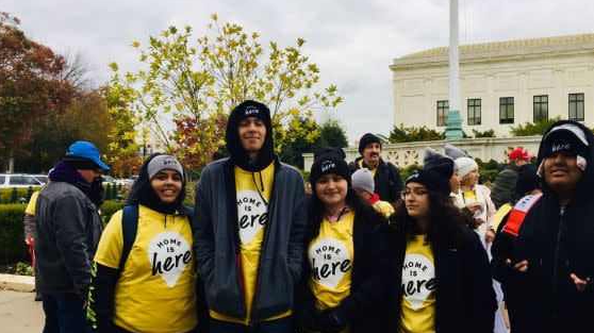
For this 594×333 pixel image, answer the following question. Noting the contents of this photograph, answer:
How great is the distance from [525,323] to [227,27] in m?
6.59

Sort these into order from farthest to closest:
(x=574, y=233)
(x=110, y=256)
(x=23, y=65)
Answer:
(x=23, y=65), (x=110, y=256), (x=574, y=233)

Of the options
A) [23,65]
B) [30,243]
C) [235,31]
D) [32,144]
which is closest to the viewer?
[30,243]

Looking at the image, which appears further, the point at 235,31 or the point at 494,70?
the point at 494,70

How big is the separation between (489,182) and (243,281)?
524 inches

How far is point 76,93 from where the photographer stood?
3974 centimetres

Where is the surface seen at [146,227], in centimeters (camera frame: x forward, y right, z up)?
(326, -90, -36)

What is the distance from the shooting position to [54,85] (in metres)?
31.8

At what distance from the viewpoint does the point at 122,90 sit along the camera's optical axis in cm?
804

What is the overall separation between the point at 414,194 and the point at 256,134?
1013 mm

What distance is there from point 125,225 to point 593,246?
2.50m

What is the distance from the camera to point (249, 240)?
10.3 feet

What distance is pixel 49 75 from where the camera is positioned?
108 feet

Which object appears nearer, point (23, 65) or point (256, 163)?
point (256, 163)

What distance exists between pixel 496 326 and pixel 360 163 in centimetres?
282

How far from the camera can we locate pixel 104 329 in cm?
316

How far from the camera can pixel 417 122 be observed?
48.2 m

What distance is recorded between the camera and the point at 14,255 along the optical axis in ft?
30.4

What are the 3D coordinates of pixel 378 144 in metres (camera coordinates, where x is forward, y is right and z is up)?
(6.23, 0.93, 0.26)

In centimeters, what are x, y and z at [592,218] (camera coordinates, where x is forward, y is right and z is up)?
(260, 141, -25)

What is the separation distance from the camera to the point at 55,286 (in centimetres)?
384

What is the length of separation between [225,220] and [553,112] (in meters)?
46.5

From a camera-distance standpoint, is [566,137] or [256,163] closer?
[566,137]
